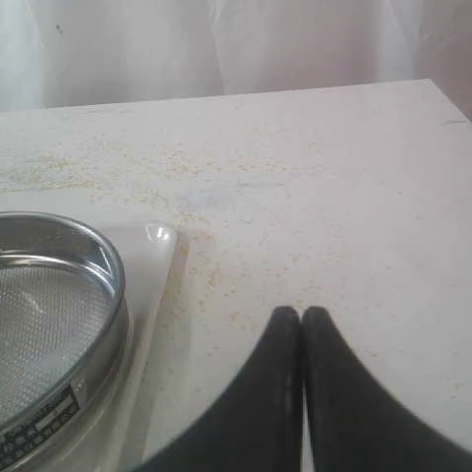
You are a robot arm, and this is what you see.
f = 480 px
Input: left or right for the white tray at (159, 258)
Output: left
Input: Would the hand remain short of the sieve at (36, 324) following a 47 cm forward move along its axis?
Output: nope
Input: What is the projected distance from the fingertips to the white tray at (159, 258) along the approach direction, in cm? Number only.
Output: 27.1
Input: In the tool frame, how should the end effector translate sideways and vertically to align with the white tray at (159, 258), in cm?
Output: left by 10.9 / down by 10.1
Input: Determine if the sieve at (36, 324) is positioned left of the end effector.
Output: yep
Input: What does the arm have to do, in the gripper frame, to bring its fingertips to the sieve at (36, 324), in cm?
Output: left by 17.8 / down by 11.8 / forward by 19.7
